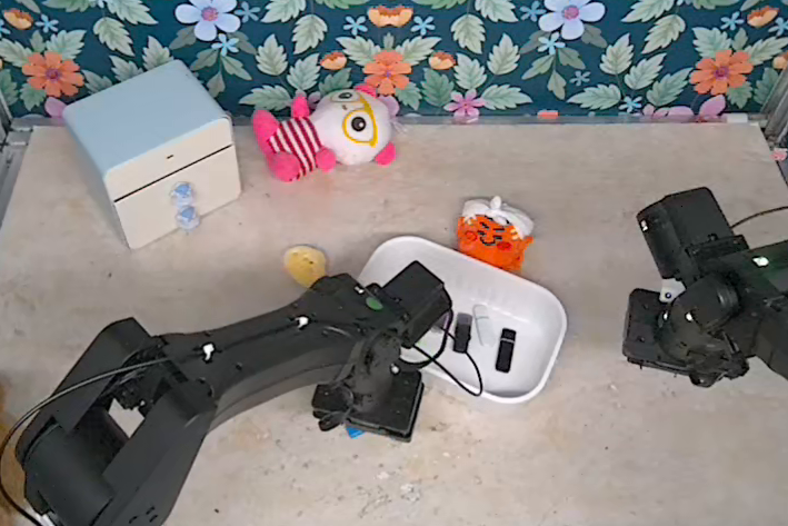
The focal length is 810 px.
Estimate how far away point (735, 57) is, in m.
1.18
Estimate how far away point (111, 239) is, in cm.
108.8
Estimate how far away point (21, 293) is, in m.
1.04
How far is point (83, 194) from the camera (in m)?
1.13
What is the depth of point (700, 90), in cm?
123.4
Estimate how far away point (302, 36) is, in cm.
115.6
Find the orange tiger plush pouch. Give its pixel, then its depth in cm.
(497, 231), 103.4 cm
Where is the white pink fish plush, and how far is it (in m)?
(323, 131), 1.126 m
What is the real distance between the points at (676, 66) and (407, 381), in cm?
67.2
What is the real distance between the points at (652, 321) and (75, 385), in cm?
51.7
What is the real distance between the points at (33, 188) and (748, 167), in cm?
103.4
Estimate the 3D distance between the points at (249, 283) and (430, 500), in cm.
35.9
